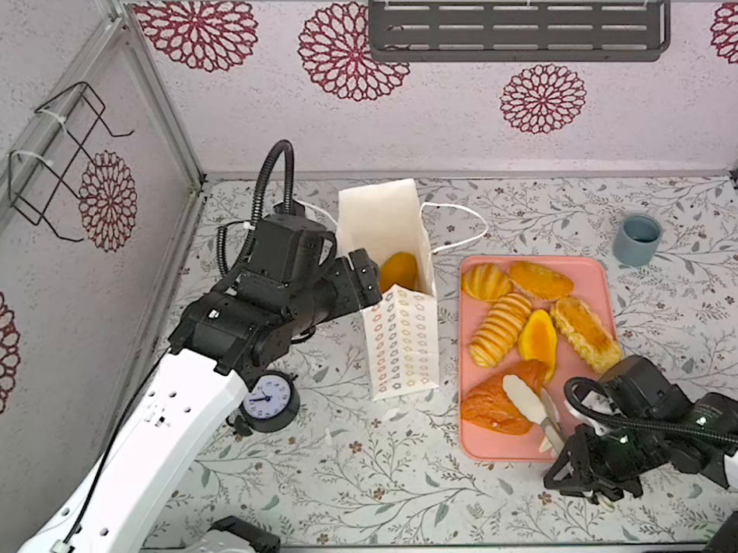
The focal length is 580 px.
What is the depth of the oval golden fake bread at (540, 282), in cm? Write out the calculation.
Real size: about 11.3 cm
Opposite edges: (509, 271), (570, 293)
Size in pixels = sqrt((570 - 509)^2 + (293 - 271)^2) = 65 px
Depth = focal length * real size / size in pixels = 580 * 11.3 / 65 = 100.8 cm
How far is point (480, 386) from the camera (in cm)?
91.3
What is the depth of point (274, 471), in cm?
85.4
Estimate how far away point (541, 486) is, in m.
0.84
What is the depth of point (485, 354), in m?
0.93
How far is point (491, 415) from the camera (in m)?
0.88
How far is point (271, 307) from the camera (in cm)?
54.3
